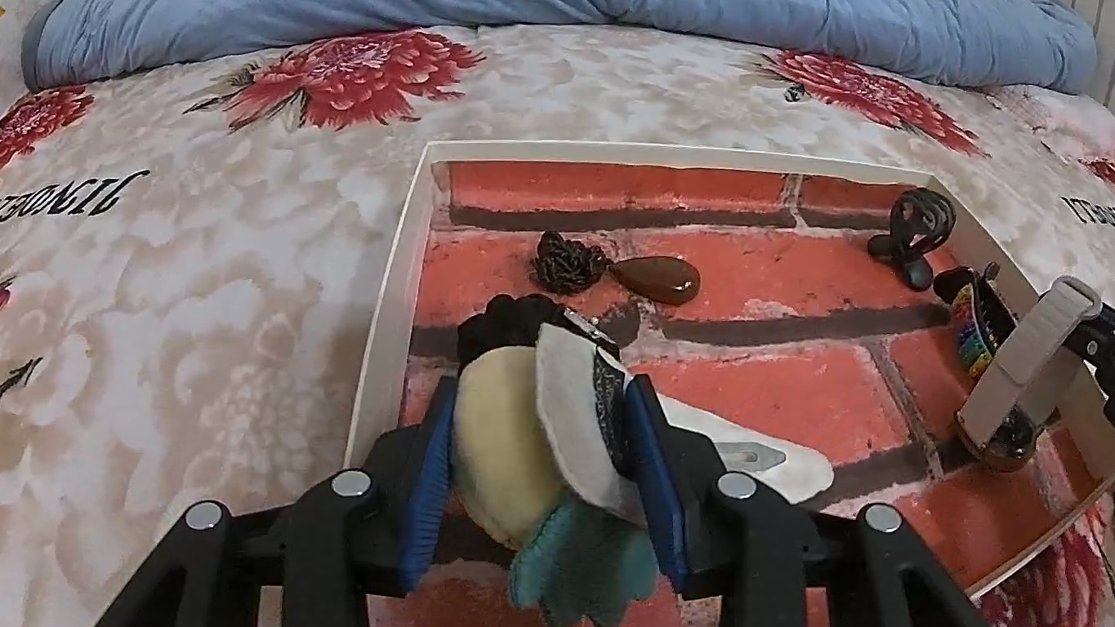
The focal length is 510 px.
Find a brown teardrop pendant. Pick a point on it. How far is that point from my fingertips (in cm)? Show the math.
Where the fingertips would meet: pixel (541, 397), depth ≈ 13.1 cm
Brown teardrop pendant: pixel (662, 278), depth ≈ 20.9 cm
Ahead = object depth − fingertip depth = 20.9 − 13.1 = 7.8 cm
Right of the fingertips ≈ 5.1 cm
Down from the fingertips ≈ -2.9 cm
Distance = √(ahead² + right² + down²) = √(7.8² + 5.1² + (-2.9)²) = 9.8 cm
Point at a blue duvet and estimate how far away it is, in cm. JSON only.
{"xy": [898, 13], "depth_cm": 52.3}
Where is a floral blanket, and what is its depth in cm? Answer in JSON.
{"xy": [131, 300], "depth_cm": 19.5}
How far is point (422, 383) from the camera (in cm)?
17.3
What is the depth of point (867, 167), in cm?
26.5
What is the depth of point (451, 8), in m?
0.528
